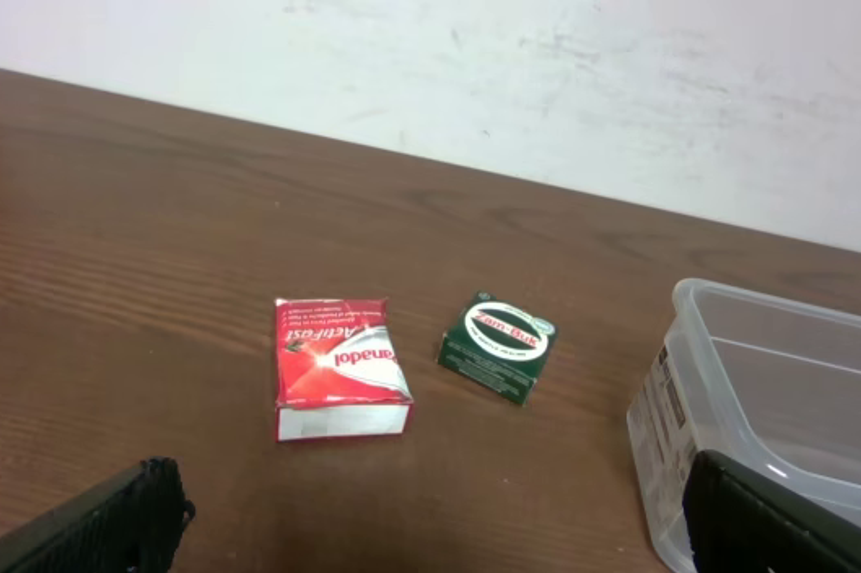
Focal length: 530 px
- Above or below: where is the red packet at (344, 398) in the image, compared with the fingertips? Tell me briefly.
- In the image, the red packet at (344, 398) is above the fingertips.
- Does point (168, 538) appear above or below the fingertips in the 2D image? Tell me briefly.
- In the 2D image, point (168, 538) is below the fingertips.
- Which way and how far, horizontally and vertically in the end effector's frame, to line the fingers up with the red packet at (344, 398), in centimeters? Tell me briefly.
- Go 3.9 cm to the left and 9.2 cm down.
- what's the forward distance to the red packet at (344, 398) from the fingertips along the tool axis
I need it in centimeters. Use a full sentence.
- The along-axis distance from the fingertips to the red packet at (344, 398) works out to 14.6 cm.
